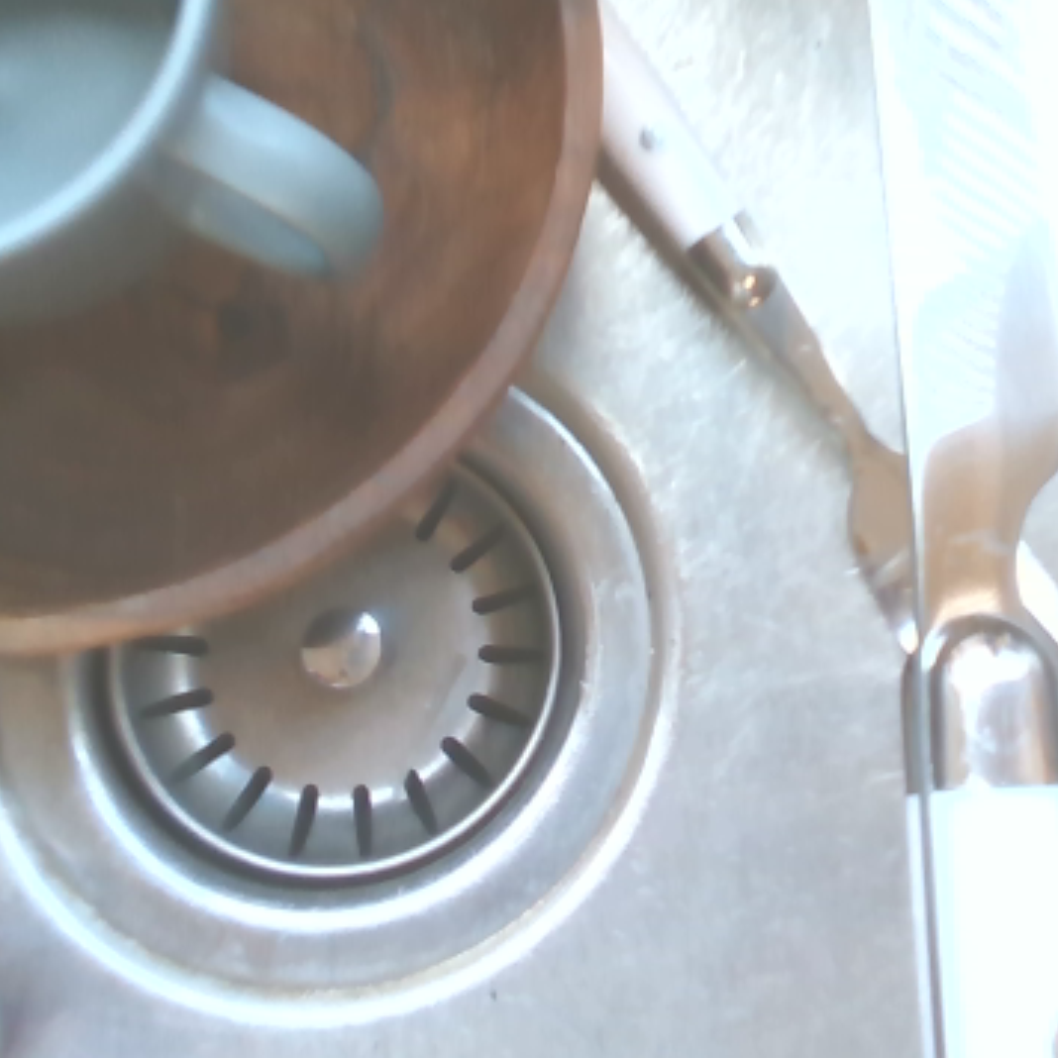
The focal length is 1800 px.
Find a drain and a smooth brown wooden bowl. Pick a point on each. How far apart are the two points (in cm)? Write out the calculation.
Drain: at (328, 738), depth ≈ 32.3 cm
Smooth brown wooden bowl: at (135, 465), depth ≈ 29.5 cm
Offset across the image ≈ 5.8 cm
Depth offset = 32.3 - 29.5 = 2.8 cm
Straight-line distance = √(offset across the image² + depth offset²) = √(5.8² + 2.8²) = 6.4 cm
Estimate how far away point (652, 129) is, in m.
0.312
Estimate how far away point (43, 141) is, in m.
0.297
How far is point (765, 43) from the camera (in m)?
0.331
